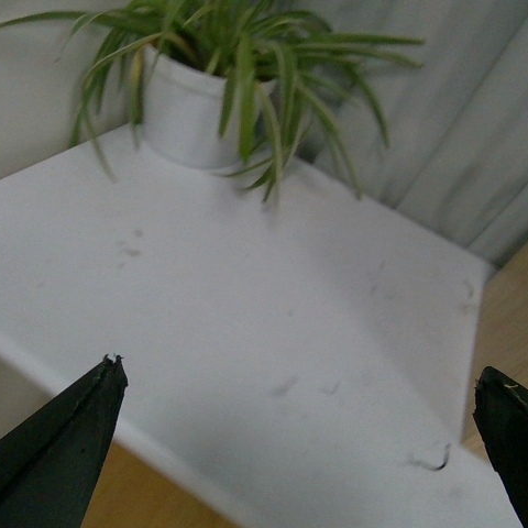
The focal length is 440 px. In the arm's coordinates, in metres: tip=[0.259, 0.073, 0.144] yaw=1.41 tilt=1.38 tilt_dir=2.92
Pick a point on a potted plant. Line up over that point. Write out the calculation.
Potted plant: pixel (245, 43)
Where the gripper would land: below the image
Error right in the image ~ -0.004 m
Error up in the image ~ 0.433 m
Image right, in the arm's axes = (cos(yaw), sin(yaw)) = (cos(1.41), sin(1.41)) = (0.160, 0.987)
Image up, in the arm's axes = (-sin(yaw), cos(yaw)) = (-0.987, 0.160)
Move = error right * image right + error up * image up = -0.004 * (0.160, 0.987) + 0.433 * (-0.987, 0.160) = (-0.428, 0.065) m
Target = tip + move = (0.259, 0.073) + (-0.428, 0.065) = (-0.169, 0.138) m
Distance to move = sqrt((-0.428)**2 + 0.065**2) = 0.433 m
Lined up before moving (within 0.02 m)? 0.433 >= 0.02, so no
